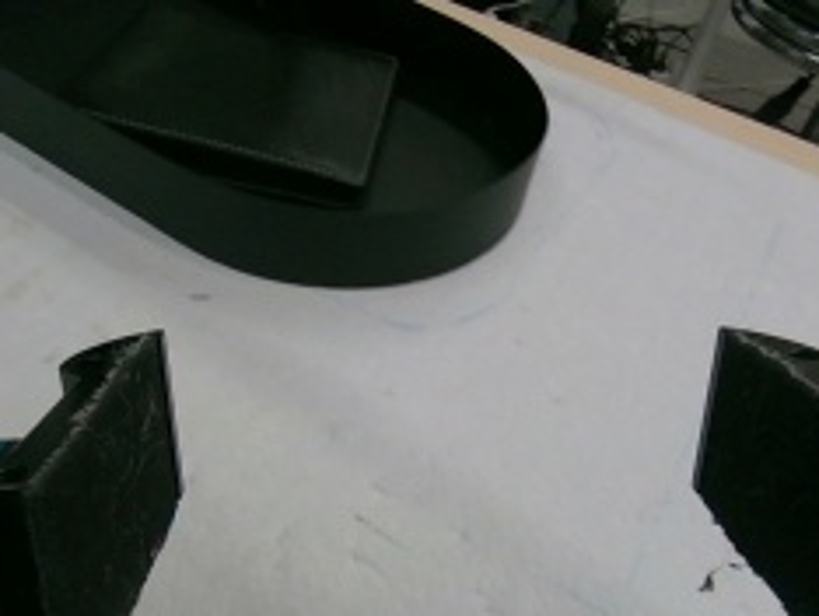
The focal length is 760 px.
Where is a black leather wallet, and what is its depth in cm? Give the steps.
Location: (257, 99)
Opposite edges: (101, 59), (380, 138)
Size in the image = √((380 − 101)² + (138 − 59)²) = 290 px
Actual size ≈ 11.2 cm
Distance from the camera = focal length × actual size / size in the image = 760 × 11.2 / 290 = 29.4 cm
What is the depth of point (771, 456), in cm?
9.5
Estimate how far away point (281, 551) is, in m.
0.182
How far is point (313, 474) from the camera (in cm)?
19.7
